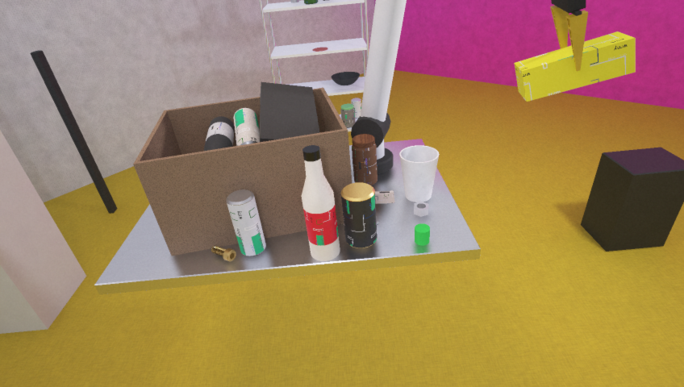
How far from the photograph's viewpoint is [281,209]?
32.13 inches

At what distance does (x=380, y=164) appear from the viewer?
1023 mm

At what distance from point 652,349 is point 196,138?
1608 mm

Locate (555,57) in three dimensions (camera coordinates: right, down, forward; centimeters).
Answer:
(43.8, -27.9, 79.7)

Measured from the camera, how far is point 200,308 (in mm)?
1641

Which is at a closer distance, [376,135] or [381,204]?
[381,204]

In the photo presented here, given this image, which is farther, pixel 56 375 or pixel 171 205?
pixel 56 375

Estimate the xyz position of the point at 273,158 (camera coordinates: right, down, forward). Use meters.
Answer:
(-0.134, -0.068, 0.753)

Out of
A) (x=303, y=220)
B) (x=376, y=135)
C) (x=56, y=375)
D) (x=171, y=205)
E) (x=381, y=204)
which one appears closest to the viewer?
(x=171, y=205)

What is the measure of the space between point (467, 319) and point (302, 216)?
3.144ft

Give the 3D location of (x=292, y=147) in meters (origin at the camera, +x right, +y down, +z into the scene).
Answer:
(-0.096, -0.088, 0.750)

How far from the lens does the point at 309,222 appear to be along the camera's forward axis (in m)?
0.725

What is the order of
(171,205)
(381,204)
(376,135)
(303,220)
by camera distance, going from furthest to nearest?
(376,135) > (381,204) > (303,220) > (171,205)

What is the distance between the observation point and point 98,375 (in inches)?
55.46

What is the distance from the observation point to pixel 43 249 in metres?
1.625

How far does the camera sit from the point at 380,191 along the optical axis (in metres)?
0.966

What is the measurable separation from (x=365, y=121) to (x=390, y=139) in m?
1.974

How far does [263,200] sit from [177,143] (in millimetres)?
351

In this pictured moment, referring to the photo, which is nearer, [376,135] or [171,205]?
[171,205]

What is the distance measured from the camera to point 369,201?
73.5cm

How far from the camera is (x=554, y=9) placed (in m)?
0.790

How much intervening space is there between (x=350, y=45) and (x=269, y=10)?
1.627 feet

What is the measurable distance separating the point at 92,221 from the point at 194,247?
1879 millimetres
